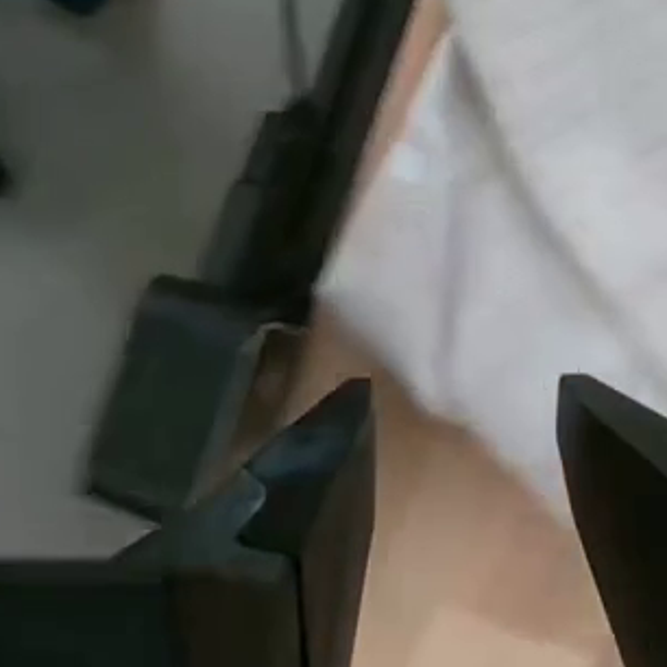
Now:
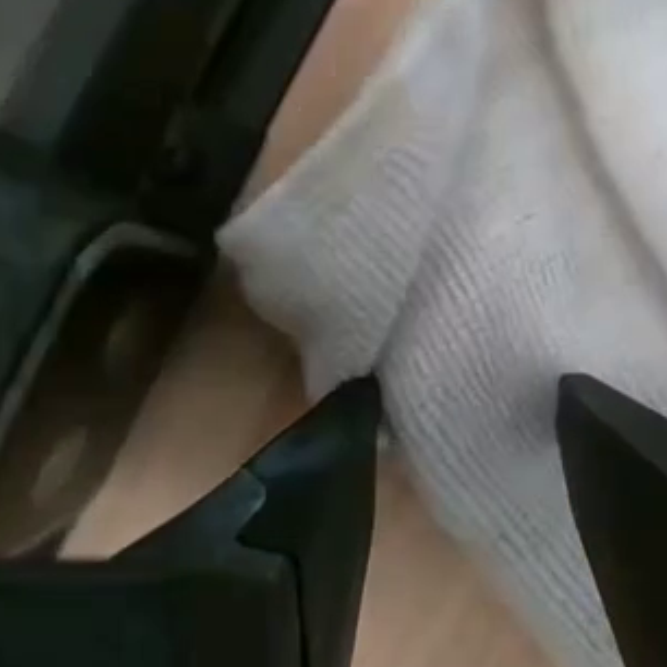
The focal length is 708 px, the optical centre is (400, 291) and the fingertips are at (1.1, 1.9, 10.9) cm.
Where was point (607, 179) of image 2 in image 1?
[556, 241]
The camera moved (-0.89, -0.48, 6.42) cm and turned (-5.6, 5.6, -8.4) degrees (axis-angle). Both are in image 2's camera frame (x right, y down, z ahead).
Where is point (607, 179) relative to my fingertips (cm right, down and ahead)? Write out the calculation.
In image 1: (556, 241)
Lens distortion: small
With the camera's turn undone = (556, 241) rotated by (5.6, -5.6, 8.4) degrees = (497, 191)
Disparity in x = 497 - 607 = -110 px
Pixels from centre = 497 - 400 = 97 px
Depth = (focal length * move right - pixels from centre * move ahead) / disparity = (708 * (-0.89) - 97 * 6.42) / (-110) = (-630.12 - 622.74) / (-110) = -1252.86 / (-110) = 11.4 cm
Right of the camera = (x - centre x) * depth / focal length = (607 - 400) * 11.4 / 708 = 3.3 cm
Down from the camera = (y - centre y) * depth / focal length = (179 - 291) * 11.4 / 708 = -1.8 cm
From the fingertips = (right, down, depth) - fingertips = (3.3, -1.8, 11.4) - (1.1, 1.9, 10.9) = (2.2, -3.7, 0.5) cm
Between the fingers? no
